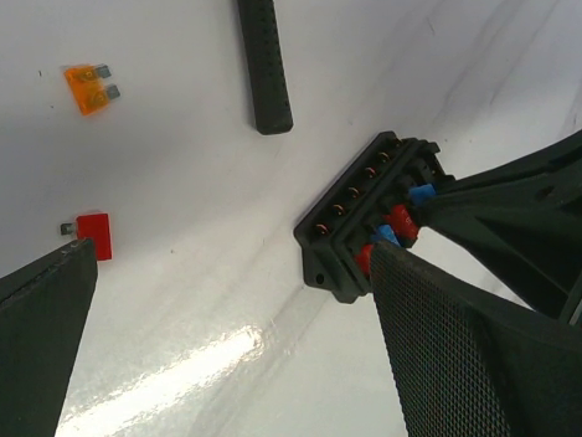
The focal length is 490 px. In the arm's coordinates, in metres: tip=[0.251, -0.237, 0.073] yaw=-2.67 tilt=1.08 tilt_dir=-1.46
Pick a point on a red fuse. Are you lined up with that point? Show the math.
Red fuse: pixel (398, 219)
Spot straight below the gripper: (130, 241)
Gap right in the picture ≈ 0.128 m
Gap up in the picture ≈ 0.010 m
Picture right, in the arm's axes = (cos(yaw), sin(yaw)) = (cos(-2.67), sin(-2.67)) = (-0.891, -0.454)
Picture up, in the arm's axes = (-sin(yaw), cos(yaw)) = (0.454, -0.891)
Move = gap right × picture right + gap up × picture up = 0.128 × (-0.891, -0.454) + 0.010 × (0.454, -0.891) = (-0.110, -0.067) m
Goal = tip + move = (0.251, -0.237) + (-0.110, -0.067) = (0.141, -0.304) m
Length of the move = √((-0.110)² + (-0.067)²) = 0.129 m
Lined up (within 0.02 m)? 0.129 ≥ 0.02, so no
